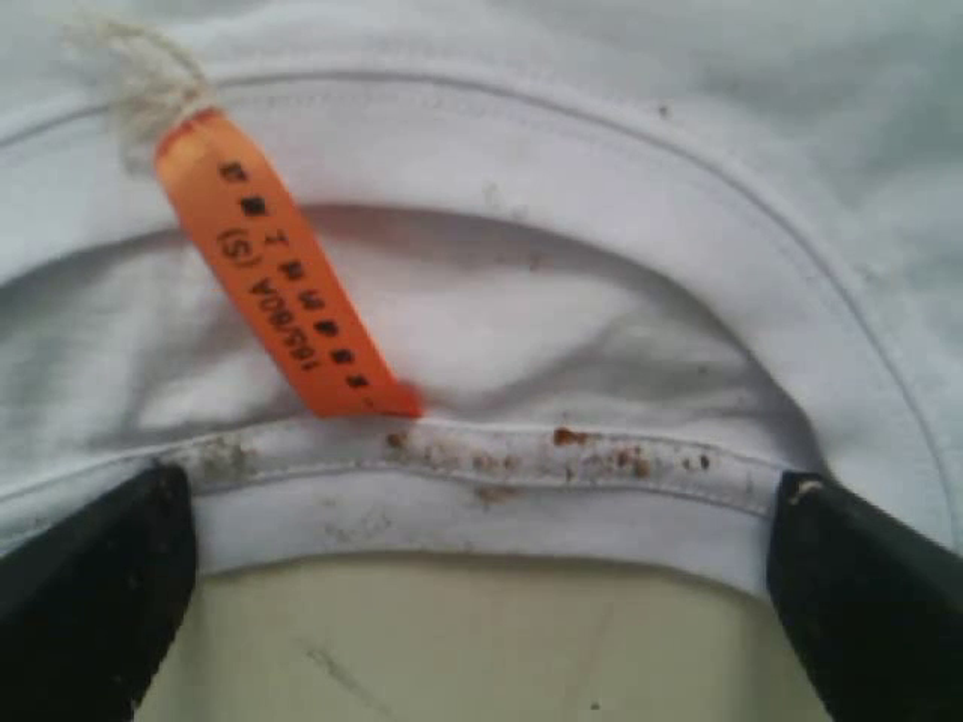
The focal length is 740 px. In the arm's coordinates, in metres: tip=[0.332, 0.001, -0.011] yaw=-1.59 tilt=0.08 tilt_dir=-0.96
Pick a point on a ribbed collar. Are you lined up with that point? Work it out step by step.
Ribbed collar: at (497, 488)
Going straight down, the gripper lands at: (487, 512)
Error right in the picture ≈ 0.002 m
Error up in the picture ≈ 0.004 m
Picture right, in the arm's axes = (cos(yaw), sin(yaw)) = (cos(-1.59), sin(-1.59)) = (-0.019, -1.000)
Picture up, in the arm's axes = (-sin(yaw), cos(yaw)) = (1.000, -0.019)
Move = error right × picture right + error up × picture up = 0.002 × (-0.019, -1.000) + 0.004 × (1.000, -0.019) = (0.004, -0.002) m
Target = tip + move = (0.332, 0.001) + (0.004, -0.002) = (0.336, -0.001) m
Distance to move = √(0.004² + (-0.002)²) = 0.004 m
Lined up (within 0.02 m)? 0.004 < 0.02, so yes
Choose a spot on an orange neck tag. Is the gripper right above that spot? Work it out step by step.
Orange neck tag: at (279, 263)
Going straight down, the gripper lands at: (487, 512)
Error right in the picture ≈ -0.029 m
Error up in the picture ≈ 0.044 m
Picture right, in the arm's axes = (cos(yaw), sin(yaw)) = (cos(-1.59), sin(-1.59)) = (-0.019, -1.000)
Picture up, in the arm's axes = (-sin(yaw), cos(yaw)) = (1.000, -0.019)
Move = error right × picture right + error up × picture up = -0.029 × (-0.019, -1.000) + 0.044 × (1.000, -0.019) = (0.045, 0.028) m
Target = tip + move = (0.332, 0.001) + (0.045, 0.028) = (0.377, 0.029) m
Distance to move = √(0.045² + 0.028²) = 0.053 m
Lined up (within 0.02 m)? 0.053 ≥ 0.02, so no
